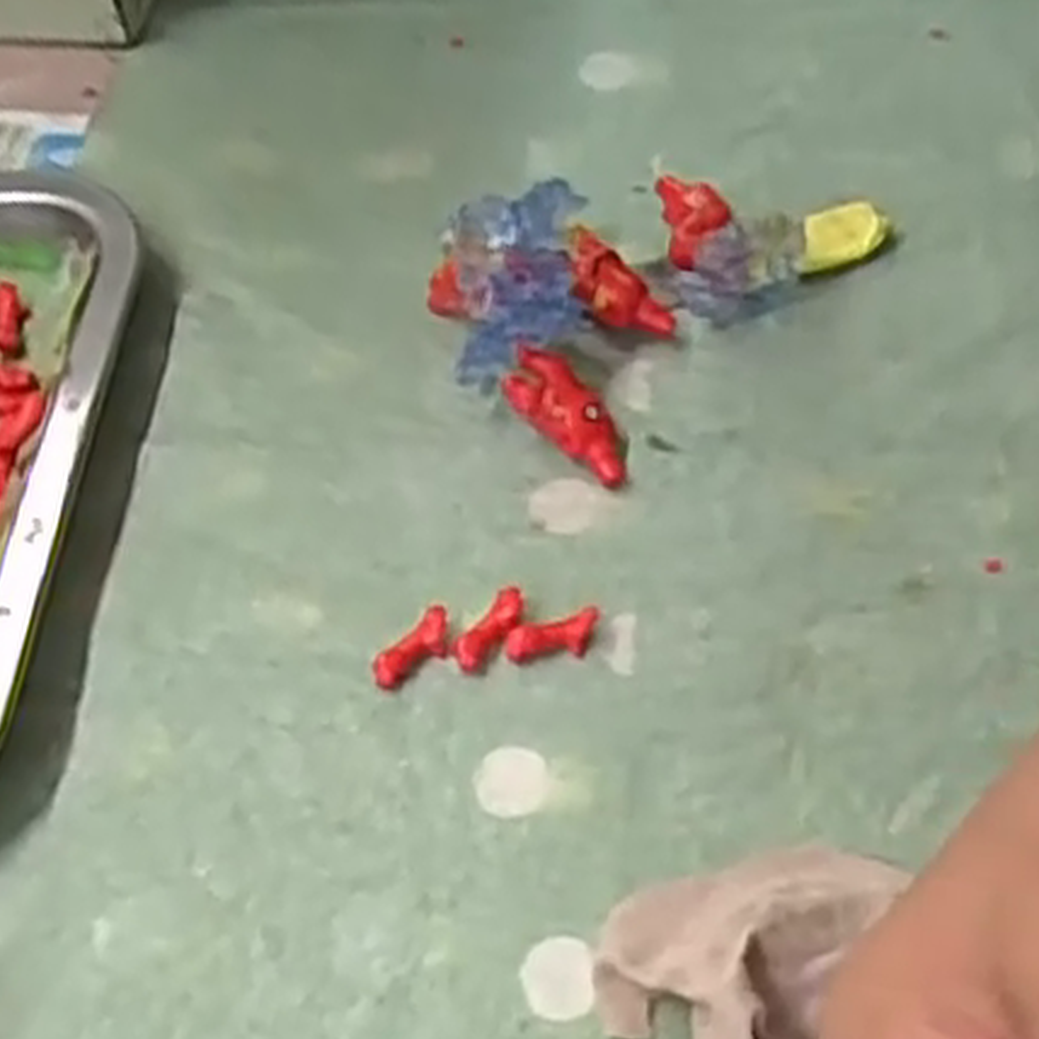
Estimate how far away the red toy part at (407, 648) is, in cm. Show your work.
Endpoints: (375, 685), (449, 618)
Physical size ≈ 2.4 cm
Size in pixels = √((449 − 375)² + (685 − 618)²) = 100 px
Focal length ≈ 1540 px
Depth = focal length × physical size ÷ size in pixels = 1540 × 2.4 ÷ 100 = 37.0 cm
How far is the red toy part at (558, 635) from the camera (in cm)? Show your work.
Endpoints: (503, 650), (598, 628)
Physical size ≈ 2.3 cm
Size in pixels = √((598 − 503)² + (650 − 628)²) = 98 px
Depth = focal length × physical size ÷ size in pixels = 1540 × 2.3 ÷ 98 = 36.1 cm
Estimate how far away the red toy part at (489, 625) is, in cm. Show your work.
Endpoints: (521, 590), (459, 667)
Physical size ≈ 2.4 cm
Size in pixels = √((521 − 459)² + (667 − 590)²) = 99 px
Depth = focal length × physical size ÷ size in pixels = 1540 × 2.4 ÷ 99 = 37.3 cm
